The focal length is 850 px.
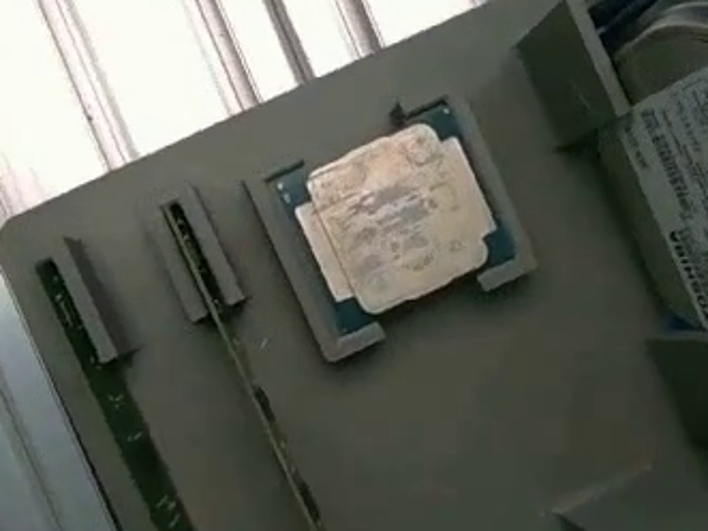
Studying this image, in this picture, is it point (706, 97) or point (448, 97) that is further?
point (448, 97)

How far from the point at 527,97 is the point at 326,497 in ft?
0.43

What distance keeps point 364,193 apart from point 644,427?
108 mm

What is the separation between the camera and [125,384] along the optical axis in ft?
0.77

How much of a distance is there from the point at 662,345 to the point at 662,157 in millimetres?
59

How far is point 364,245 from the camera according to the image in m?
0.23

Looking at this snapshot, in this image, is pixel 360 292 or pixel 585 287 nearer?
pixel 360 292

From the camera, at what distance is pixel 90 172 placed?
0.24 metres

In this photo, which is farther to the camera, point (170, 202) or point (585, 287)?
point (585, 287)

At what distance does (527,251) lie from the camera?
239 millimetres

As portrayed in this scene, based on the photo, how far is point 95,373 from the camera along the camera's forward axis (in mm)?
214

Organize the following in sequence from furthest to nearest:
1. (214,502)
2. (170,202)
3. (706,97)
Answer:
(214,502) → (170,202) → (706,97)

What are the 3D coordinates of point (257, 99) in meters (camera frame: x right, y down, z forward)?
(-0.029, -0.049, 0.251)

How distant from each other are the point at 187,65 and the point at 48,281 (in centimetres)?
7.8

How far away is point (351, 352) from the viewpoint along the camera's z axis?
24.3 cm

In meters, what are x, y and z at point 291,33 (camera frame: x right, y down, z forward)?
(-0.019, -0.069, 0.254)

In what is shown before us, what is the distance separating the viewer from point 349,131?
0.25m

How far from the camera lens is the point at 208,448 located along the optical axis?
0.24 metres

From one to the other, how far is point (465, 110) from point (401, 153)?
22 millimetres

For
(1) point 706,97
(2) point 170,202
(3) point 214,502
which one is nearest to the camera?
(1) point 706,97

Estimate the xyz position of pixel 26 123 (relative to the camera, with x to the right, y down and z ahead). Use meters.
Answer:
(-0.096, -0.042, 0.244)

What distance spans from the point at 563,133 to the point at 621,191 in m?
0.02

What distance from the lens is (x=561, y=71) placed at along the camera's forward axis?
0.764 ft
